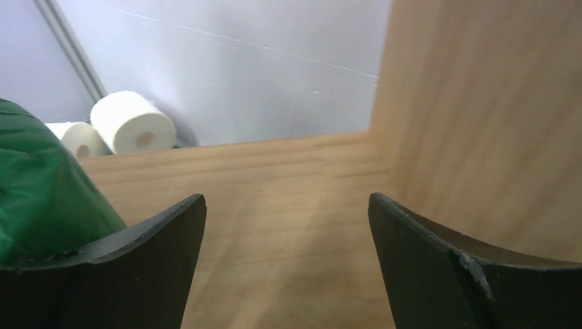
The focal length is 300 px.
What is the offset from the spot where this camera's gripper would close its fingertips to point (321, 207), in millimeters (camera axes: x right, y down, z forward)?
(24, 13, 61)

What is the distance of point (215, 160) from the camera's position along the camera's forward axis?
0.248 metres

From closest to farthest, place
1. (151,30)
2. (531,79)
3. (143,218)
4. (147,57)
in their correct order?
(531,79), (143,218), (151,30), (147,57)

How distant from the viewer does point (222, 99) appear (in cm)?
47.3

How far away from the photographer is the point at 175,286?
11.0cm

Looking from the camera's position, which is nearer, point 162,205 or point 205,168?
point 162,205

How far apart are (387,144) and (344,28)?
0.134 m

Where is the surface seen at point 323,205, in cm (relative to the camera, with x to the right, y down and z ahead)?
(2.4, 2.9, 21.1)

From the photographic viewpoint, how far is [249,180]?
0.231 metres

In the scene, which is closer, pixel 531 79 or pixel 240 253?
pixel 531 79

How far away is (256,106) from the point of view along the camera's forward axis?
43.6cm

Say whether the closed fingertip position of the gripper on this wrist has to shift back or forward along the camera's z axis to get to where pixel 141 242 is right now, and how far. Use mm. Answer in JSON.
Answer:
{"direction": "back", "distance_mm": 63}

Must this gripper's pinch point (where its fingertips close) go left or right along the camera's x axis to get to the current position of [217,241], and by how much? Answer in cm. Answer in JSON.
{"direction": "left", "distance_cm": 4.6}

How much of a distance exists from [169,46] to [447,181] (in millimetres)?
461

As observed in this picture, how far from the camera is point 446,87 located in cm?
15.1

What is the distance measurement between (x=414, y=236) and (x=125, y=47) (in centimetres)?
62.2

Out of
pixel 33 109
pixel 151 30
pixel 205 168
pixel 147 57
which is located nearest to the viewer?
pixel 205 168

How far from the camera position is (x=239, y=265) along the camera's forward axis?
18.1 cm

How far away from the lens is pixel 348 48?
0.299m

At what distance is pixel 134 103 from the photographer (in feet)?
1.706

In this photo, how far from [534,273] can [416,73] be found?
0.498 ft

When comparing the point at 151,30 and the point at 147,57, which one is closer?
the point at 151,30

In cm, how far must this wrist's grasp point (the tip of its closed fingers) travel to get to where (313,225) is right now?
5.8

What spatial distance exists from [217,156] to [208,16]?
0.762ft

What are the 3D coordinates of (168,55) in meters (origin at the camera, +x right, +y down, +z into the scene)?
(-0.200, -0.182, 0.486)

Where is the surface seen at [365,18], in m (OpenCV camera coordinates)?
(0.070, -0.136, 0.271)

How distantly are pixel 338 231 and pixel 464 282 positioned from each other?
13.0cm
